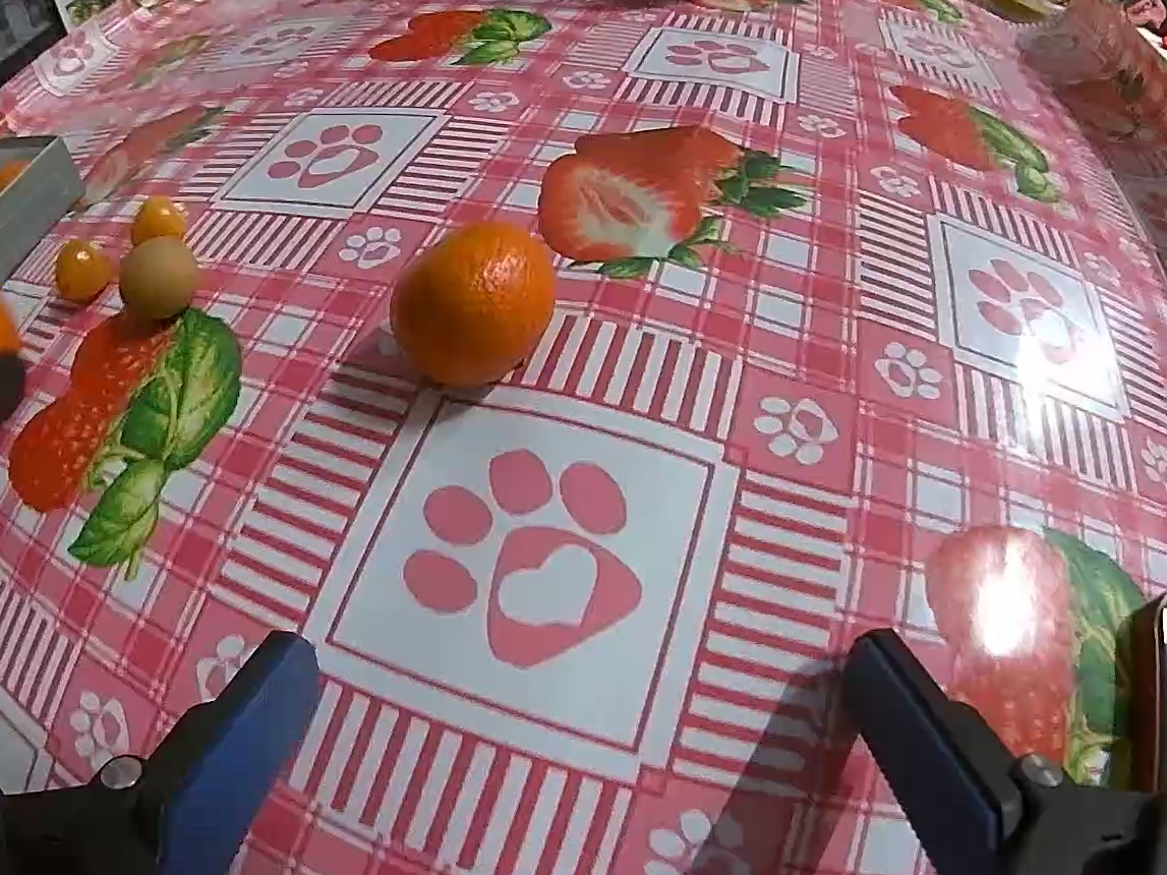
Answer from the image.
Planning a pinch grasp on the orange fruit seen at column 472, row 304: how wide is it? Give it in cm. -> 3.8
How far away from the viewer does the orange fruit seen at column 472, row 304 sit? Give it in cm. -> 12.1
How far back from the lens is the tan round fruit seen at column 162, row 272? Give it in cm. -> 14.8
